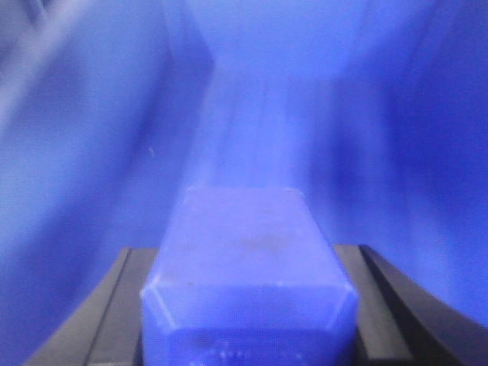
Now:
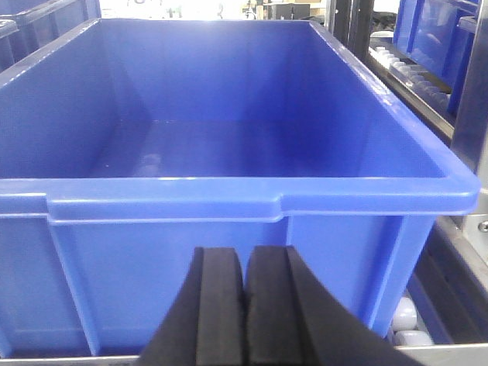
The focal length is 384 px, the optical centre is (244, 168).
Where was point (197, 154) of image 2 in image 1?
[271, 144]
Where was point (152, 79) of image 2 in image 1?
[218, 12]
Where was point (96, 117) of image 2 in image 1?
[139, 85]
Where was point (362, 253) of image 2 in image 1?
out of view
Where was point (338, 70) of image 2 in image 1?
out of view
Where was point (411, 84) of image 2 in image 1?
out of view
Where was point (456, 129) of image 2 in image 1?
out of view
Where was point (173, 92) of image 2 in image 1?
[247, 33]
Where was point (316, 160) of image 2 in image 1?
[445, 193]
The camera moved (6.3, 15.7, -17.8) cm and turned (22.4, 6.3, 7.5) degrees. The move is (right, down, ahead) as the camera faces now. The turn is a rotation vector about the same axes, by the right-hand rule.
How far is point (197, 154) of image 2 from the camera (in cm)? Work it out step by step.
Same point in image 1: (271, 144)
Lens distortion: small
Without the rotation = (271, 144) rotated by (-22.4, -6.3, -7.5) degrees = (235, 298)
Disparity in y = 298 - 154 = 144 px
Pixels from centre = 298 - 168 = 130 px
Depth = (focal length · move down - pixels from centre · move ahead) / disparity = (384 · 15.7 - 130 · (-17.8)) / 144 = (6028.8 - (-2314)) / 144 = 8342.8 / 144 = 57.9 cm
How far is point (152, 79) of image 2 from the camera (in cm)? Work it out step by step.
Same point in image 1: (218, 12)
Lens distortion: small
Without the rotation = (218, 12) rotated by (-22.4, -6.3, -7.5) degrees = (169, 176)
Disparity in y = 176 - 79 = 97 px
Pixels from centre = 176 - 168 = 8 px
Depth = (focal length · move down - pixels from centre · move ahead) / disparity = (384 · 15.7 - 8 · (-17.8)) / 97 = (6028.8 - (-142.4)) / 97 = 6171.2 / 97 = 63.6 cm
